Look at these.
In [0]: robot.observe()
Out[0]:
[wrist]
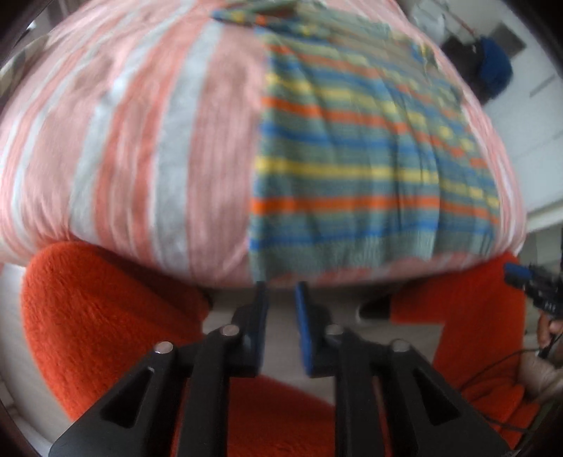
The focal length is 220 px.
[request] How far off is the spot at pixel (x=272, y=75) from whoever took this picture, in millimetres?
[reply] about 155 millimetres
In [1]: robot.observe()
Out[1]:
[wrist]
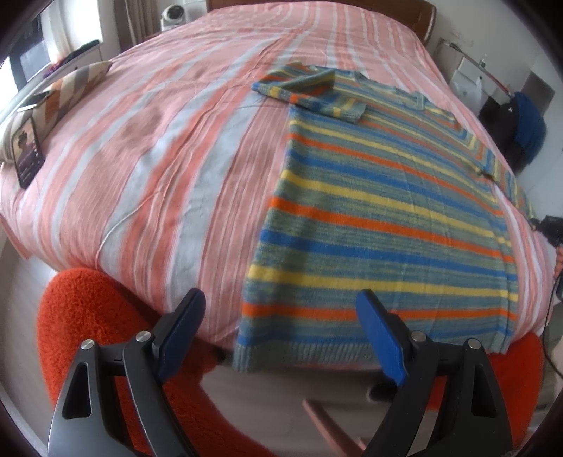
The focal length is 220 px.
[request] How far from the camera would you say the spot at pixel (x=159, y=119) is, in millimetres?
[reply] about 224 millimetres
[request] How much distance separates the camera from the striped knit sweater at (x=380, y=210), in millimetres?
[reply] about 181 millimetres
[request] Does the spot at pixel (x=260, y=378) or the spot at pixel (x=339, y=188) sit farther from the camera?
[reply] the spot at pixel (x=260, y=378)
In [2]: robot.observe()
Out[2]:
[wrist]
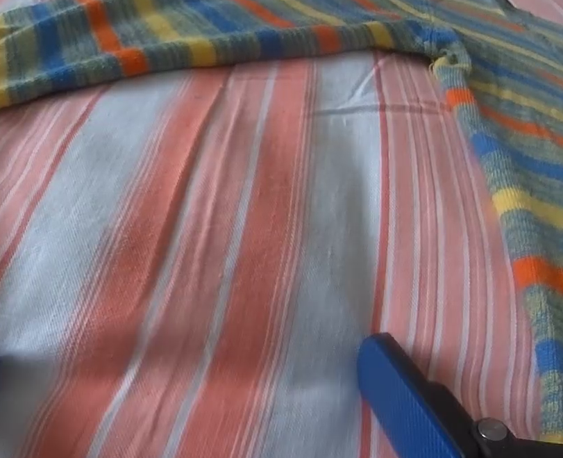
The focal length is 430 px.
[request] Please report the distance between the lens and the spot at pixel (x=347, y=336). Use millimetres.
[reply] about 102 millimetres
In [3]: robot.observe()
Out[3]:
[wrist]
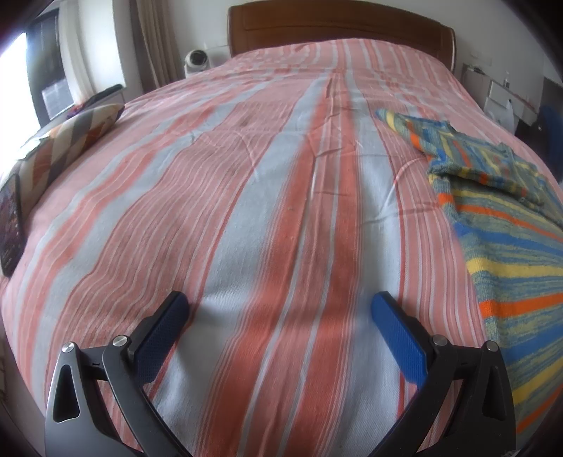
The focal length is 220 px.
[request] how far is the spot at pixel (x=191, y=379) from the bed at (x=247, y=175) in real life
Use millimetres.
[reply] about 129 millimetres
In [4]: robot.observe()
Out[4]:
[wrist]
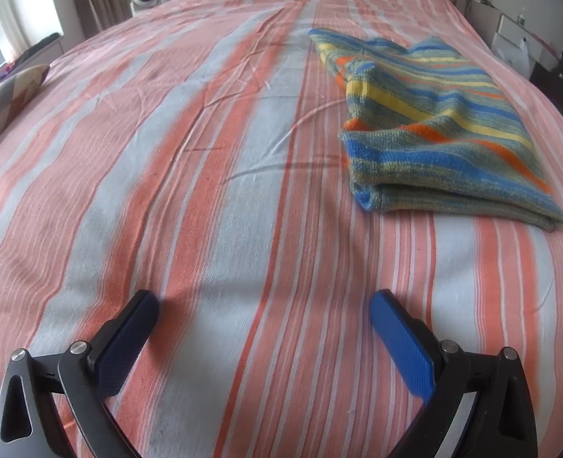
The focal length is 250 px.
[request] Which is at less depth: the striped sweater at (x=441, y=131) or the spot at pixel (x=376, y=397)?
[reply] the spot at pixel (x=376, y=397)
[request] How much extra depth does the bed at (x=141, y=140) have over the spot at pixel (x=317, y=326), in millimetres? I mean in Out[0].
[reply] about 42 millimetres
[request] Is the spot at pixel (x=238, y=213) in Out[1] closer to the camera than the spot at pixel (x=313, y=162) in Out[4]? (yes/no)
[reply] no
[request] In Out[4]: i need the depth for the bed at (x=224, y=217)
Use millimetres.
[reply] about 101 millimetres
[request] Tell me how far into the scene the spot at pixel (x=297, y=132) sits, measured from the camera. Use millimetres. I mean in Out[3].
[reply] about 196 millimetres
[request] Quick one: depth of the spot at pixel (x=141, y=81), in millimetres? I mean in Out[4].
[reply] about 183 millimetres
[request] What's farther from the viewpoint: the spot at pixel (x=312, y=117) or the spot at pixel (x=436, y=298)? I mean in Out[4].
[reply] the spot at pixel (x=312, y=117)
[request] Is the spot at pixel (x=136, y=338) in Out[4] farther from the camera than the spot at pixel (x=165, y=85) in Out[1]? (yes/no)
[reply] no
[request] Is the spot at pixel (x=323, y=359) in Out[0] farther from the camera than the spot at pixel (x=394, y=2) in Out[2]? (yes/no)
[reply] no
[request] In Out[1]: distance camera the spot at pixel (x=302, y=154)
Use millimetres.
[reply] about 200 millimetres
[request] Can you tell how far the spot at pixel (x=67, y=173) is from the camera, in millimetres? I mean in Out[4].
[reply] about 121 millimetres
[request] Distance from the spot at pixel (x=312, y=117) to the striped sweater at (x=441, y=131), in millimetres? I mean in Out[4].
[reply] about 78 millimetres
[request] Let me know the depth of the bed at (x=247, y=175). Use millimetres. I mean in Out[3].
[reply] about 149 millimetres
